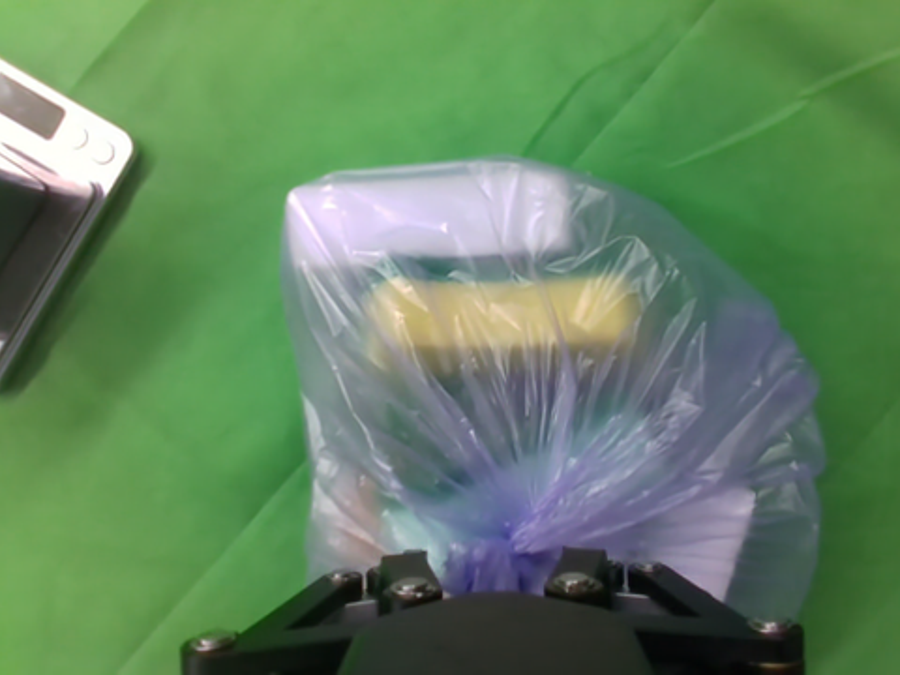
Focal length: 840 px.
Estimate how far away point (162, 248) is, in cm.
36.8
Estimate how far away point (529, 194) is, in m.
0.275
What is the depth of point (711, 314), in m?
0.272
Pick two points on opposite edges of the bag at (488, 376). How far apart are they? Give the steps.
Real size ≈ 18.2 cm
Edge pixels: (299, 362), (811, 402)
Size in the image = √((811 − 299)² + (402 − 362)²) = 514 px
